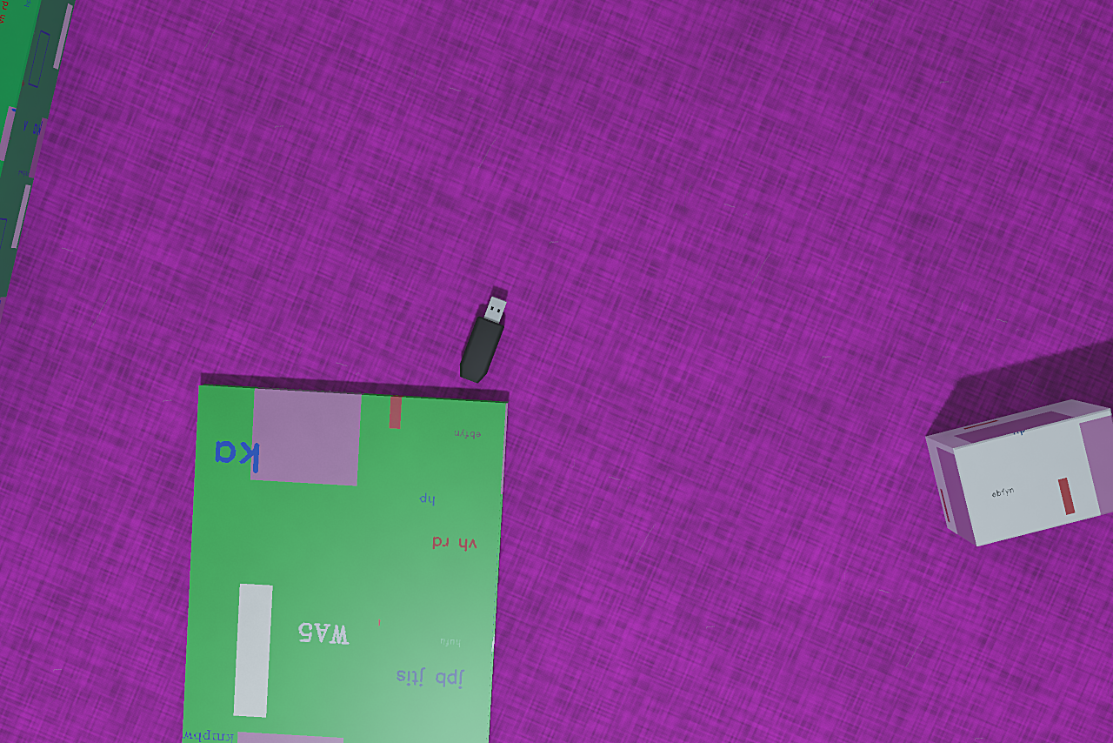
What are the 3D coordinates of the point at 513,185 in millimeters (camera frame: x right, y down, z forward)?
(-22, -94, 837)

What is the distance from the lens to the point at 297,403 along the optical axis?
83.1cm

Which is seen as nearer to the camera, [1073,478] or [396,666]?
[1073,478]

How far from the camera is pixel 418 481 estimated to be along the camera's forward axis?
2.735 feet

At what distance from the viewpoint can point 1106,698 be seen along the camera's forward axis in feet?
2.795

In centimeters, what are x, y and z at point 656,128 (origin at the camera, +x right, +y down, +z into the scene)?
(5.1, -12.3, 83.5)

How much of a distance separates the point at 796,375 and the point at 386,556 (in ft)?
0.751

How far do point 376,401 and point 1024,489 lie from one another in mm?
320

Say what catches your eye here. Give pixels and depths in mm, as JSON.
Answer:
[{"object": "box", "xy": [1025, 471], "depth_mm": 784}]

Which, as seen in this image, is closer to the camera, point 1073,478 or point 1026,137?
point 1073,478

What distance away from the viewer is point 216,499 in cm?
83.4

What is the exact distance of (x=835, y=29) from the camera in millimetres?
833

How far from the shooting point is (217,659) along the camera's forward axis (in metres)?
0.839

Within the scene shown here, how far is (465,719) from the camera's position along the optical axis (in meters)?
0.840

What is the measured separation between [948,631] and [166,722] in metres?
0.407

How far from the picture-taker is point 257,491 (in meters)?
0.834

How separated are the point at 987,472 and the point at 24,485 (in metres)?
0.483
